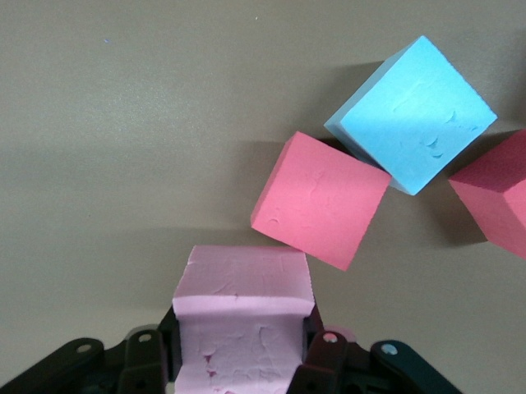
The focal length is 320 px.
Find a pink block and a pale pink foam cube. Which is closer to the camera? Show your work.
Pink block: pixel (318, 201), depth ≈ 18.1 cm
Pale pink foam cube: pixel (243, 299), depth ≈ 12.8 cm
Compare the depths: 12.8 < 18.1
Closer: pale pink foam cube
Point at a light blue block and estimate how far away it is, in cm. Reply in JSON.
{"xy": [415, 114], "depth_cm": 17.0}
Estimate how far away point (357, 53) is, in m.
0.219
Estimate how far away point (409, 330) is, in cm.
26.1
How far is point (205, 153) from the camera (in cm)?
23.7
